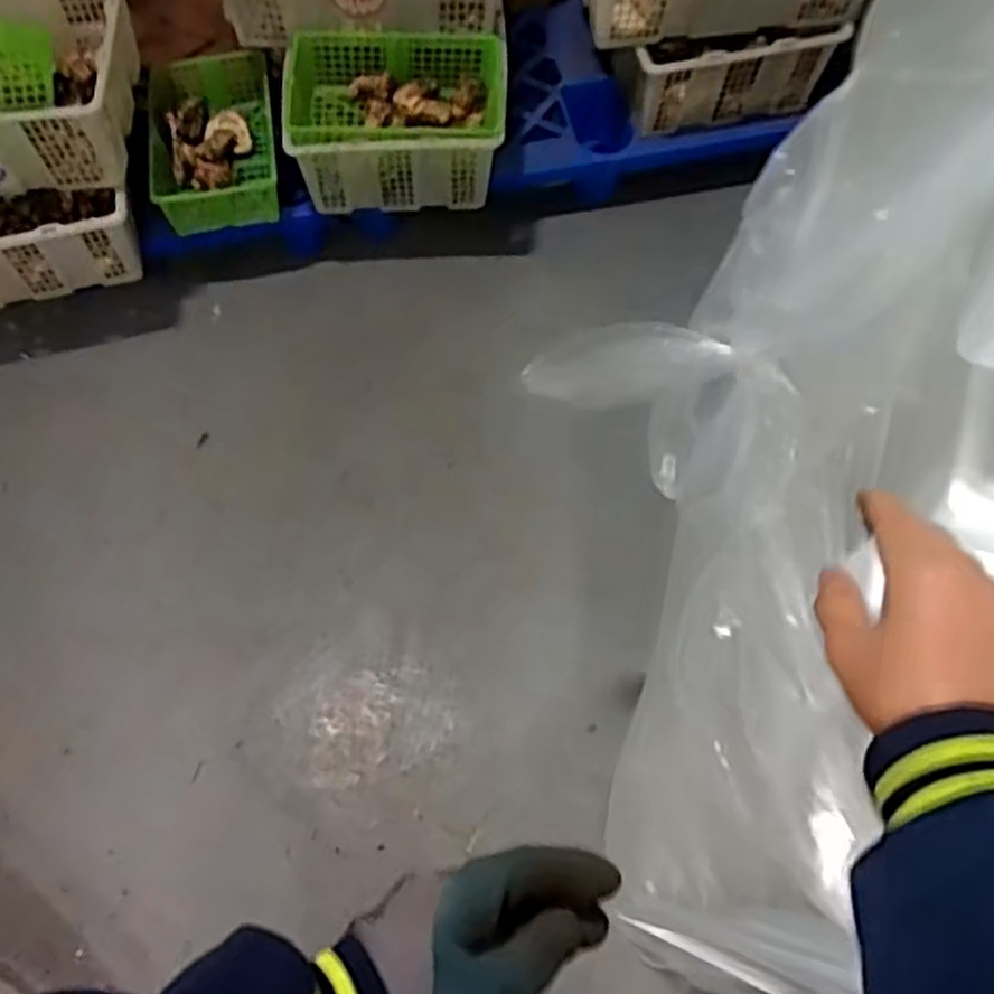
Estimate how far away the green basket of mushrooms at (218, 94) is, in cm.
156.3
